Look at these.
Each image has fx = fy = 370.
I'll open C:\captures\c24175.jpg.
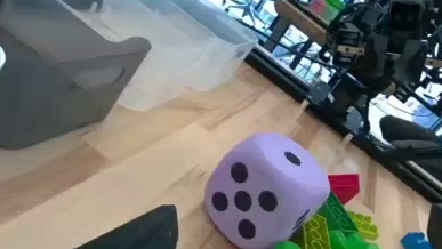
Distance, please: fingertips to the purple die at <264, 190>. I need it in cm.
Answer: 18.1 centimetres
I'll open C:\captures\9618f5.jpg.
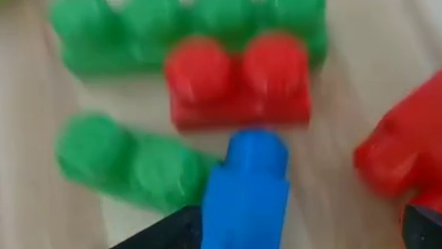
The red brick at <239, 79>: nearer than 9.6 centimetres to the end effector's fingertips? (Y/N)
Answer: Y
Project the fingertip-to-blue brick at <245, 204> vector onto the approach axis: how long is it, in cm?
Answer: 2.6 centimetres
